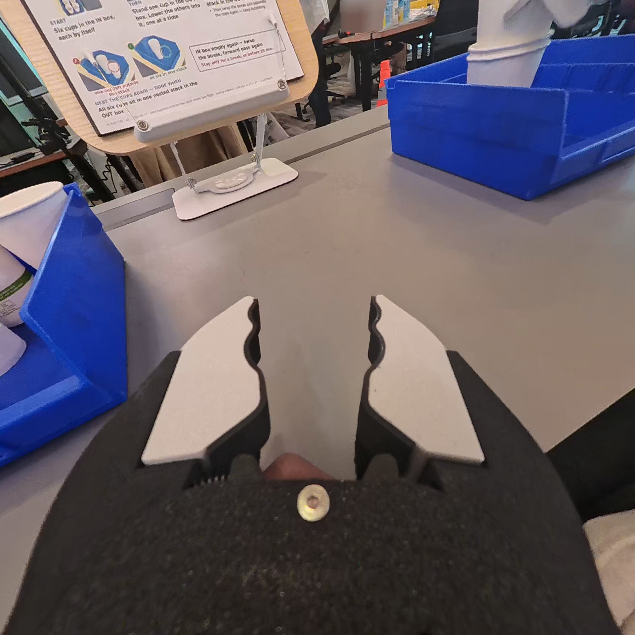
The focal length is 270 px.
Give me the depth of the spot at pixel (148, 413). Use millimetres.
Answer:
Around 69 millimetres
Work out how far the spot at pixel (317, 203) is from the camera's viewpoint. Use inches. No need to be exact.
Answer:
Around 16 inches
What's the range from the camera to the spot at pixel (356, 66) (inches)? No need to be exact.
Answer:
Around 132 inches
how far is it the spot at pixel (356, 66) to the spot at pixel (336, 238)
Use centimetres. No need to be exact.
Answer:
Around 432 centimetres
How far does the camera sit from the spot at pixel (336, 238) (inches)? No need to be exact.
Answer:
Around 13 inches
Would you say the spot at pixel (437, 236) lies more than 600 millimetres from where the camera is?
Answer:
No
